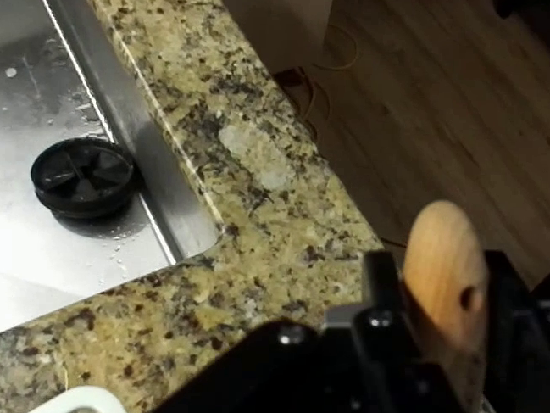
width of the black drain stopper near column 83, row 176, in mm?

Approximately 85 mm

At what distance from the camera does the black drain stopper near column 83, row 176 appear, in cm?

Approximately 54.3 cm

